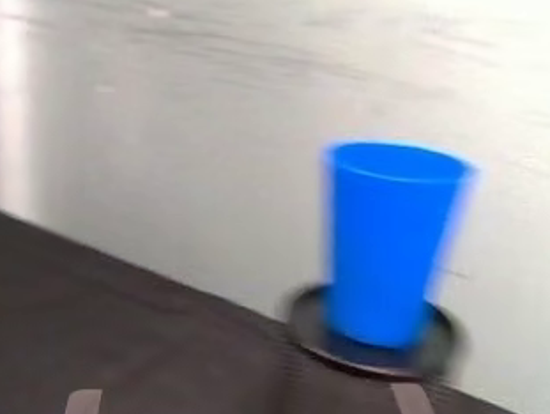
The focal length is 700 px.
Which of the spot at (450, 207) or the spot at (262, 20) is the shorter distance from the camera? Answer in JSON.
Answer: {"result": "spot at (450, 207)"}
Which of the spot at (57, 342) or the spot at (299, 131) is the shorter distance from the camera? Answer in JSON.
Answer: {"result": "spot at (57, 342)"}
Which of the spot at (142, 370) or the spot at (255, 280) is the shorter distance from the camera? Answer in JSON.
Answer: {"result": "spot at (142, 370)"}
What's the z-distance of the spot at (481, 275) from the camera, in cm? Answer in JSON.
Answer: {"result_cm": 74.7}
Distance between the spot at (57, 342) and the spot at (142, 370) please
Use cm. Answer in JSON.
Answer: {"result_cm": 6.6}
